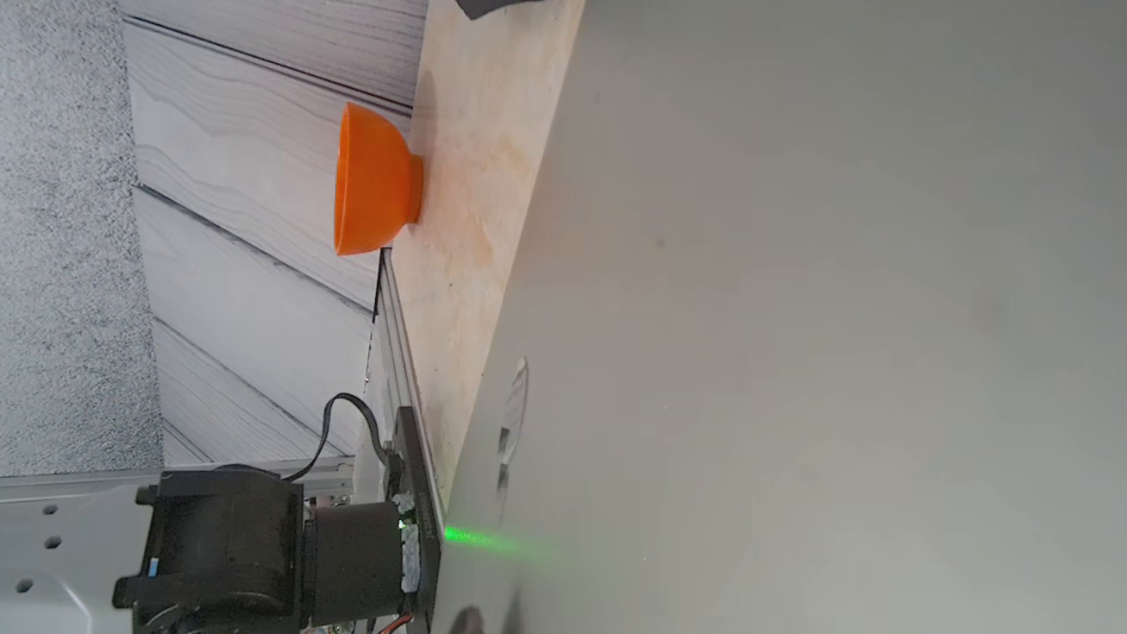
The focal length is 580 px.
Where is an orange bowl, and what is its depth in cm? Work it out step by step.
Position in the image: (371, 179)
Edge pixels: (377, 250), (383, 117)
Apparent size = √((383 - 377)² + (250 - 117)²) = 133 px
Real size ≈ 9.4 cm
Distance from the camera = focal length × real size / apparent size = 580 × 9.4 / 133 = 41.0 cm
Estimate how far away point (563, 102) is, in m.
0.20
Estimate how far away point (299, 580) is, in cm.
31.5
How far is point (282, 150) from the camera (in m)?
0.51
